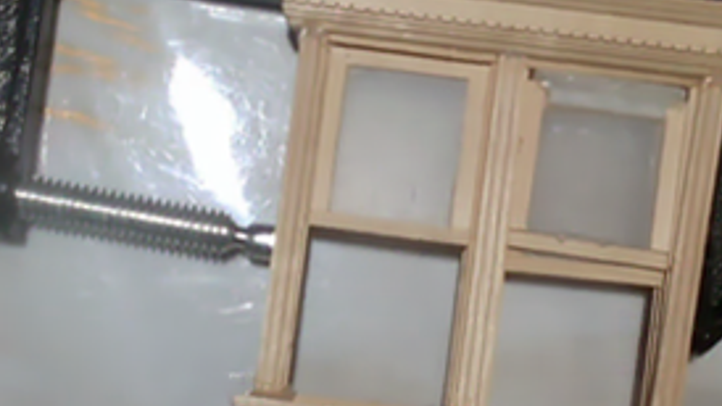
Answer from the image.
In this image, the depth of point 32,151 is roughly 396 millimetres.
The straight-line distance between point 32,151 and point 596,206 is 186 millimetres.
Point 689,141 lies at roughly 389 millimetres from the camera.
The distance between the camera and point 354,238 comes out to 397 millimetres.
Relative to the camera, point 578,280 sits at a depth of 405 millimetres.
As far as I can tell, point 596,206 is 389 millimetres from the camera.
The camera sees point 230,83 at a depth of 406 millimetres.
Seen from the camera, point 204,127 lies at a depth of 405 millimetres.
